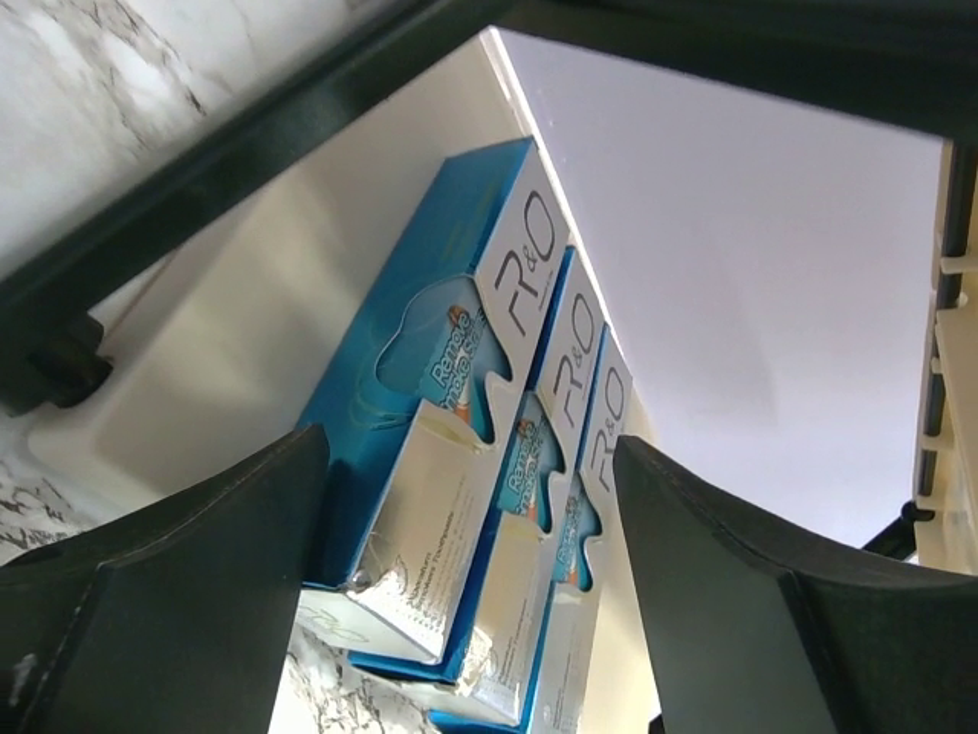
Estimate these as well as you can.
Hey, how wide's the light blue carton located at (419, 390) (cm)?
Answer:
approx. 6.4 cm
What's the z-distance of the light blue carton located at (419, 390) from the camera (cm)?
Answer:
approx. 16.7 cm
